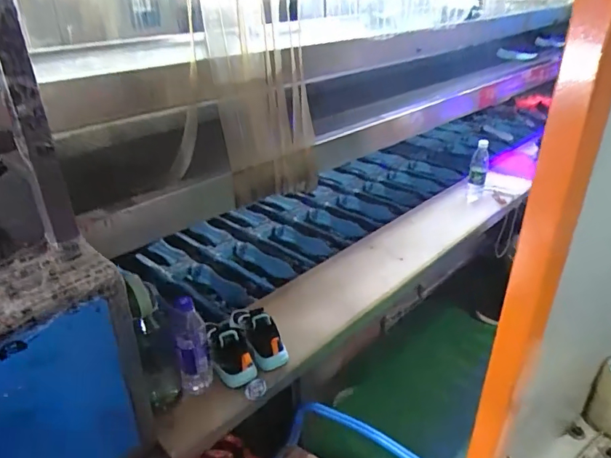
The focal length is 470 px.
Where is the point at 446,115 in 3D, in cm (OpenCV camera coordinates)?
(50.2, -40.3, 169.5)

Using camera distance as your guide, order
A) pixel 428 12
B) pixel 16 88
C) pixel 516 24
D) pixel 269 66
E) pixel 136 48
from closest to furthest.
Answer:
pixel 16 88, pixel 269 66, pixel 136 48, pixel 428 12, pixel 516 24

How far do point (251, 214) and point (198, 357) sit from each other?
3.095 ft

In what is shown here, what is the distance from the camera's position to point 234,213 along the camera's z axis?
1.849 m

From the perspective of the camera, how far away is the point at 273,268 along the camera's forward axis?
162.6 cm

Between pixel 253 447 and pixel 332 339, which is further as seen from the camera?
pixel 253 447

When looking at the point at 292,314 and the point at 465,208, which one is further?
the point at 465,208

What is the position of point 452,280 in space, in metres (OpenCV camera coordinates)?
(0.638, 0.222, 2.056)

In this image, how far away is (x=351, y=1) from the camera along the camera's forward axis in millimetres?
1513

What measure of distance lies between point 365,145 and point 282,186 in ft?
0.963

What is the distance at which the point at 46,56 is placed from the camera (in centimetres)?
120.5

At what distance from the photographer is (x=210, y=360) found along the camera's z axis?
3.306 ft

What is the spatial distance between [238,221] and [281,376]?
35.51 inches

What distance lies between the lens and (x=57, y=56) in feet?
3.990

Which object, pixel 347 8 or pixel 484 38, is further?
pixel 484 38

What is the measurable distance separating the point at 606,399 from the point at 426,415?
1.129 meters

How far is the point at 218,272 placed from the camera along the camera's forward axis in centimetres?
160.4

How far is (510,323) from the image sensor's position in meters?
0.550

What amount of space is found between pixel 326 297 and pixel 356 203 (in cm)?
72.6

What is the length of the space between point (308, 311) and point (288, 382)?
8.00 inches

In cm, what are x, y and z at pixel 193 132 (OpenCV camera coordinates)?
(-32.7, -28.3, 138.9)

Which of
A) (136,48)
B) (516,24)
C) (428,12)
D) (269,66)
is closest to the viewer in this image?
(269,66)

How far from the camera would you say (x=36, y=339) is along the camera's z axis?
65.7cm
